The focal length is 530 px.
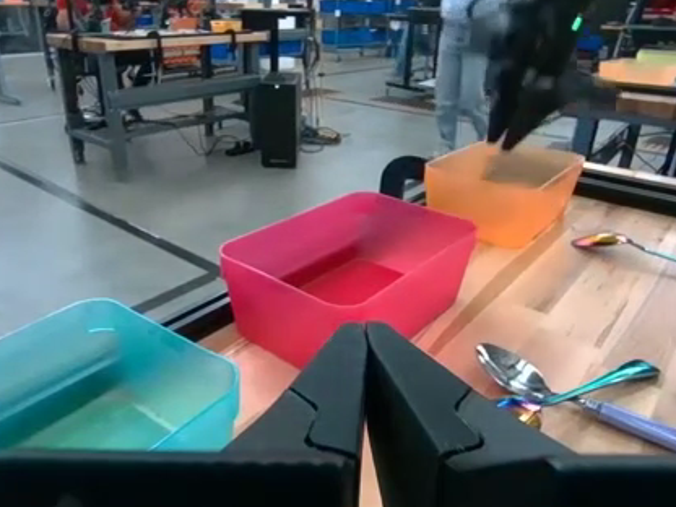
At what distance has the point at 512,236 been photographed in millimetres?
547

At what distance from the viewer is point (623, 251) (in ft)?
1.819

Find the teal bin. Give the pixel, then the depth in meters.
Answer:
(41, 407), 0.290 meters

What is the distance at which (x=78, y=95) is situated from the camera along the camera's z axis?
3.738 meters

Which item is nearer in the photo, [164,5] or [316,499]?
[316,499]

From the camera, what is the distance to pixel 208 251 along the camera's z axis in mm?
2563

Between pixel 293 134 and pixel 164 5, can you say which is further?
pixel 293 134

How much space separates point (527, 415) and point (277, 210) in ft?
9.303

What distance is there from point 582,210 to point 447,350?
1.227 ft

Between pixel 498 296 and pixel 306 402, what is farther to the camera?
pixel 498 296

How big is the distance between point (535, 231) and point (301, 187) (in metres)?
2.958

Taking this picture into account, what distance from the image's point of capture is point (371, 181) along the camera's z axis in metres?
3.619

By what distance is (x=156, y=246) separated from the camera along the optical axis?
259.6 centimetres

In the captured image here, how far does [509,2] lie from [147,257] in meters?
2.280

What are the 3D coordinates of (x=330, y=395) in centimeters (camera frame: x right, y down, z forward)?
(-0.1, 1.9, 7.2)

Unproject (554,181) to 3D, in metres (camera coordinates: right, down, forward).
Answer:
(0.226, -0.075, 0.556)

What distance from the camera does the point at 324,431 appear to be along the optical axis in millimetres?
62

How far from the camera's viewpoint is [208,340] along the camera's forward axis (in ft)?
1.272
